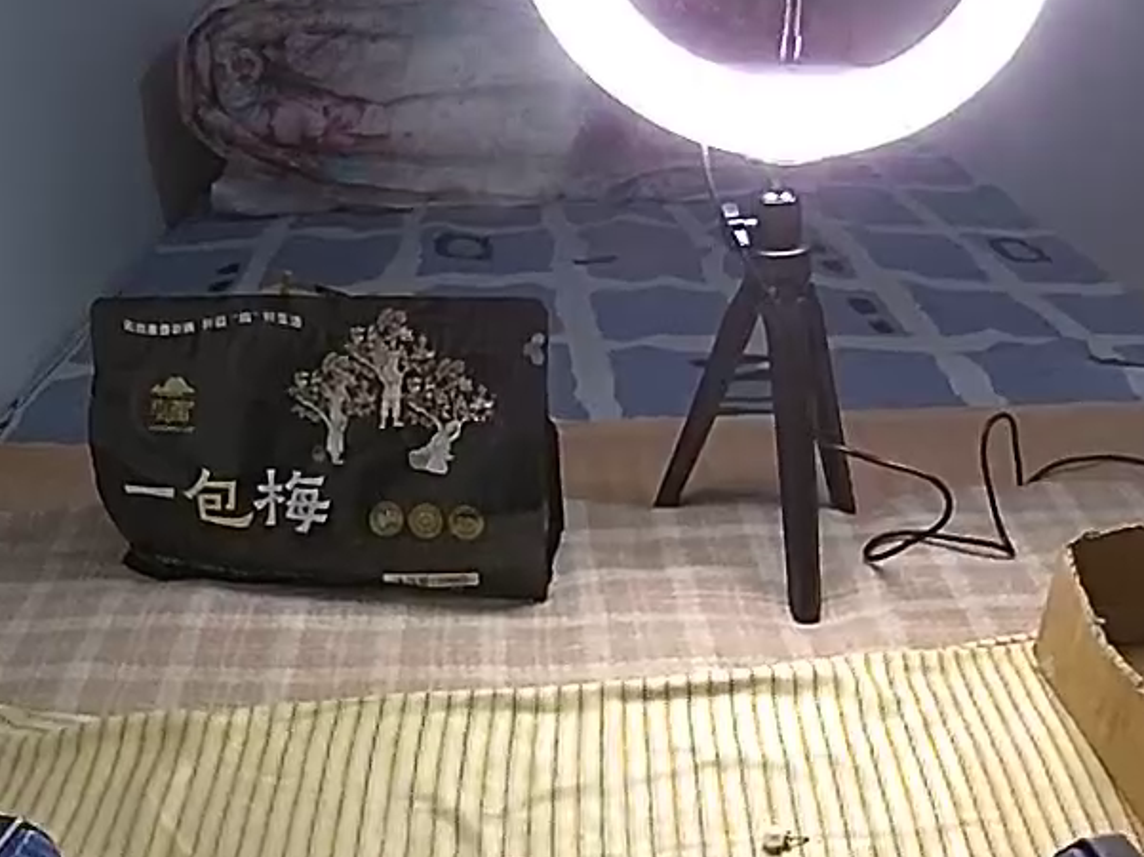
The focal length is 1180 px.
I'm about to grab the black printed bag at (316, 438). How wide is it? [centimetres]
about 14.2 cm
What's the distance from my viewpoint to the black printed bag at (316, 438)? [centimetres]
about 56.3 cm
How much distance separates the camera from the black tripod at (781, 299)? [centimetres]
about 55.2 cm
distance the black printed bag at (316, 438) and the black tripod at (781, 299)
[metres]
about 0.234 m
